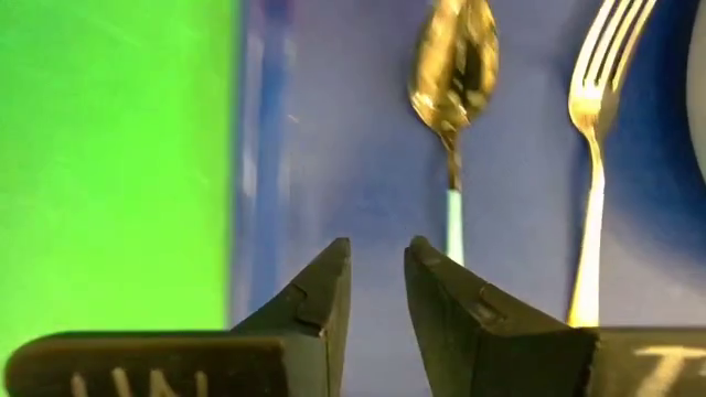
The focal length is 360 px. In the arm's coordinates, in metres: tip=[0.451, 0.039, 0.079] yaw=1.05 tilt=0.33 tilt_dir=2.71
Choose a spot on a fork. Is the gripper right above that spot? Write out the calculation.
Fork: at (592, 99)
Where the gripper would land: (376, 232)
Offset right in the image ≈ 0.106 m
Offset up in the image ≈ 0.065 m
Image right, in the arm's axes = (cos(yaw), sin(yaw)) = (cos(1.05), sin(1.05)) = (0.498, 0.867)
Image up, in the arm's axes = (-sin(yaw), cos(yaw)) = (-0.867, 0.498)
Move = offset right × image right + offset up × image up = 0.106 × (0.498, 0.867) + 0.065 × (-0.867, 0.498) = (-0.004, 0.124) m
Goal = tip + move = (0.451, 0.039) + (-0.004, 0.124) = (0.447, 0.163) m
Distance to move = √((-0.004)² + 0.124²) = 0.124 m
Lined up (within 0.02 m)? 0.124 ≥ 0.02, so no
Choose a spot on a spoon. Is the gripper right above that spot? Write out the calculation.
Spoon: at (452, 67)
Where the gripper would land: (376, 232)
Offset right in the image ≈ 0.035 m
Offset up in the image ≈ 0.078 m
Image right, in the arm's axes = (cos(yaw), sin(yaw)) = (cos(1.05), sin(1.05)) = (0.498, 0.867)
Image up, in the arm's axes = (-sin(yaw), cos(yaw)) = (-0.867, 0.498)
Move = offset right × image right + offset up × image up = 0.035 × (0.498, 0.867) + 0.078 × (-0.867, 0.498) = (-0.050, 0.069) m
Goal = tip + move = (0.451, 0.039) + (-0.050, 0.069) = (0.401, 0.108) m
Distance to move = √((-0.050)² + 0.069²) = 0.085 m
Lined up (within 0.02 m)? 0.085 ≥ 0.02, so no
